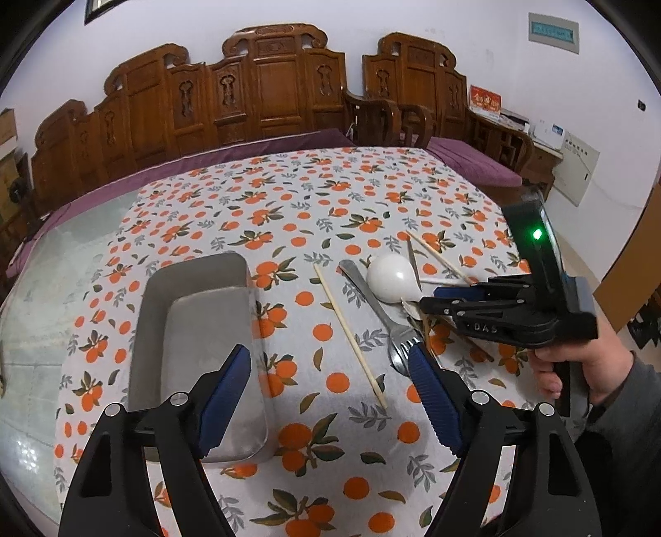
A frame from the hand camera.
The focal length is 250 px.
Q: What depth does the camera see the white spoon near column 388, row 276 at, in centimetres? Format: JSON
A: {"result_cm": 26.9}
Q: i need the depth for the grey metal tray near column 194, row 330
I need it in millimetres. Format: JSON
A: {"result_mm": 250}
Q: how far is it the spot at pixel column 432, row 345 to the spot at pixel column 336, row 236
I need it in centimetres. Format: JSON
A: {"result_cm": 20.2}
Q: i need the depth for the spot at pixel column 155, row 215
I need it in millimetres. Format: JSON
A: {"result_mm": 423}
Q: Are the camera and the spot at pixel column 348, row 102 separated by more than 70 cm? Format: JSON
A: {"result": true}
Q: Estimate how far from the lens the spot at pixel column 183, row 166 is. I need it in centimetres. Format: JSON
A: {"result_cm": 89.8}
